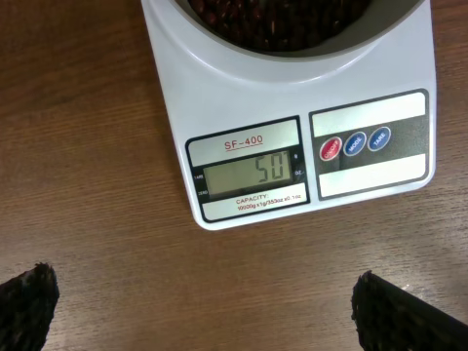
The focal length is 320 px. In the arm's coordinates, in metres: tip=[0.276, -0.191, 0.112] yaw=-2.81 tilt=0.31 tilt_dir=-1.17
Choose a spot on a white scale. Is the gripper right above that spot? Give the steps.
White scale: pixel (304, 131)
Where the gripper would land: (213, 205)
Gap right in the picture ≈ 0.053 m
Gap up in the picture ≈ 0.047 m
Picture right, in the arm's axes = (cos(yaw), sin(yaw)) = (cos(-2.81), sin(-2.81)) = (-0.946, -0.326)
Picture up, in the arm's axes = (-sin(yaw), cos(yaw)) = (0.326, -0.946)
Move = gap right * picture right + gap up * picture up = 0.053 * (-0.946, -0.326) + 0.047 * (0.326, -0.946) = (-0.035, -0.062) m
Target = tip + move = (0.276, -0.191) + (-0.035, -0.062) = (0.241, -0.253) m
Distance to move = sqrt((-0.035)^2 + (-0.062)^2) = 0.071 m
Lined up (within 0.02 m)? 0.071 >= 0.02, so no
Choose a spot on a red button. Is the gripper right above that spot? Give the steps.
Red button: pixel (332, 145)
Where the gripper would land: (213, 205)
Gap right in the picture ≈ 0.072 m
Gap up in the picture ≈ 0.039 m
Picture right, in the arm's axes = (cos(yaw), sin(yaw)) = (cos(-2.81), sin(-2.81)) = (-0.946, -0.326)
Picture up, in the arm's axes = (-sin(yaw), cos(yaw)) = (0.326, -0.946)
Move = gap right * picture right + gap up * picture up = 0.072 * (-0.946, -0.326) + 0.039 * (0.326, -0.946) = (-0.055, -0.060) m
Target = tip + move = (0.276, -0.191) + (-0.055, -0.060) = (0.221, -0.251) m
Distance to move = sqrt((-0.055)^2 + (-0.060)^2) = 0.081 m
Lined up (within 0.02 m)? 0.081 >= 0.02, so no
